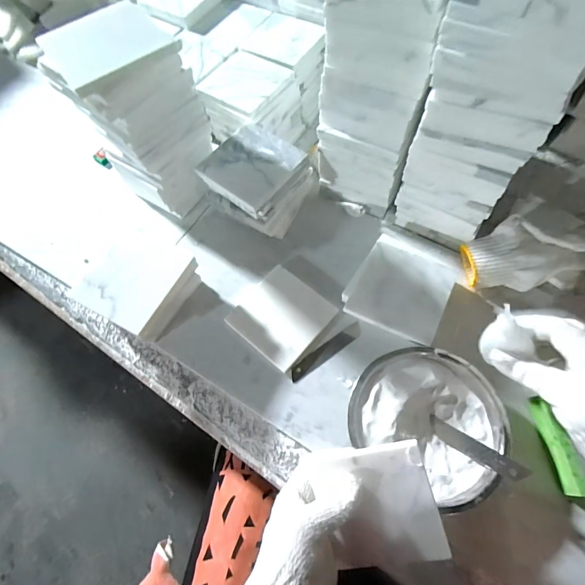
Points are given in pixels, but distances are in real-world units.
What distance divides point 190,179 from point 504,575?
1.810ft

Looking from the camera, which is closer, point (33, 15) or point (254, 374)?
point (254, 374)

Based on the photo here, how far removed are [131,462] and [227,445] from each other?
890mm

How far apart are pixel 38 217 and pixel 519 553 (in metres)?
0.724

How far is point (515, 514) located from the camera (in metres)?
0.351

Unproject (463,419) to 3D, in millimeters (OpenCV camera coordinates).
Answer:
(176, 130, 370)

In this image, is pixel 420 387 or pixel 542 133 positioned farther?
pixel 420 387

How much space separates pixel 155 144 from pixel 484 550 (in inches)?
21.26

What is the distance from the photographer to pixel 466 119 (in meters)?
0.312

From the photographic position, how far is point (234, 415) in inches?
16.31

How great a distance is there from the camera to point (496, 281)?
425mm

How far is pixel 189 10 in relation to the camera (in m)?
0.526

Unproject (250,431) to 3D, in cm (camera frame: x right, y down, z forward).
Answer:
(-4.8, 15.7, 40.8)

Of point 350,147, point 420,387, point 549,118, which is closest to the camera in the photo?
point 549,118

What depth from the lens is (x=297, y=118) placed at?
55.5 cm

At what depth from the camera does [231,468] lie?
481 millimetres

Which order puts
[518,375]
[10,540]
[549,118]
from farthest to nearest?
1. [10,540]
2. [518,375]
3. [549,118]

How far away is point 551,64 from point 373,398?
1.008 feet

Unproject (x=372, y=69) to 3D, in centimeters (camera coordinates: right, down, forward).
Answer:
(7.3, -20.4, 32.9)

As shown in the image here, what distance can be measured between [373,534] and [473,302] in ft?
0.920

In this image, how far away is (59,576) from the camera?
971 mm

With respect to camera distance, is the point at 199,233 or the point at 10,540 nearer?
the point at 199,233

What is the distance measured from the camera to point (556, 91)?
0.258m
